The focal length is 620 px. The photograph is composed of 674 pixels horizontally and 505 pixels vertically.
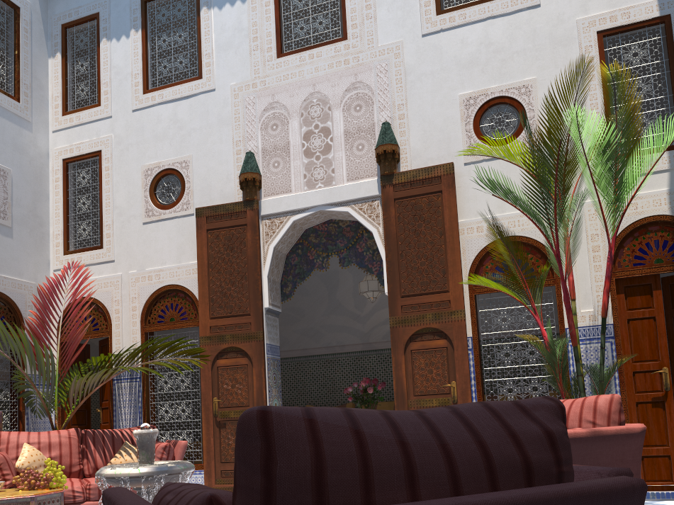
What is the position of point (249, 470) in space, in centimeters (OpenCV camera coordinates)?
(-11, 27, 75)

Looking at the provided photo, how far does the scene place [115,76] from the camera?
6295mm

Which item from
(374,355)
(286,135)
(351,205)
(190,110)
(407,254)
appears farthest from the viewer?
(374,355)

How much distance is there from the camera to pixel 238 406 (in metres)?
5.01

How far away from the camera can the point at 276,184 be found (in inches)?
214

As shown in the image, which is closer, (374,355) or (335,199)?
(335,199)

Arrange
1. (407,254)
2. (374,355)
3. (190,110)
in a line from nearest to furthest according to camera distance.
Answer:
(407,254) → (190,110) → (374,355)

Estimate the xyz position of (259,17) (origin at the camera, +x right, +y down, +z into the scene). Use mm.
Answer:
(-683, -2041, 5859)

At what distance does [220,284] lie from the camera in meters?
5.30

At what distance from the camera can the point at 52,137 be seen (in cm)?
642

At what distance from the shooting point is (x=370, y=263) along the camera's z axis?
529cm

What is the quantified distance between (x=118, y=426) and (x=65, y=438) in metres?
1.22

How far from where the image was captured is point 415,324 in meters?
4.69

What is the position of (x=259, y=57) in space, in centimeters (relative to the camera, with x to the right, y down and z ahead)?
(-68, -168, 577)

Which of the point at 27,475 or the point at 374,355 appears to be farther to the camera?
the point at 374,355

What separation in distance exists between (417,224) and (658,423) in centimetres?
220

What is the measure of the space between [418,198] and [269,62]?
190cm

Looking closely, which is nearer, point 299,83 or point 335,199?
point 335,199

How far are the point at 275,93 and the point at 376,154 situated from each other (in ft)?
3.81

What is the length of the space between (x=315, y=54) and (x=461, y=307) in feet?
8.30

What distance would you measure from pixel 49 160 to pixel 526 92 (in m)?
4.53

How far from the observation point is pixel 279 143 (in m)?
5.51

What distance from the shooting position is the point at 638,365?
4206 mm
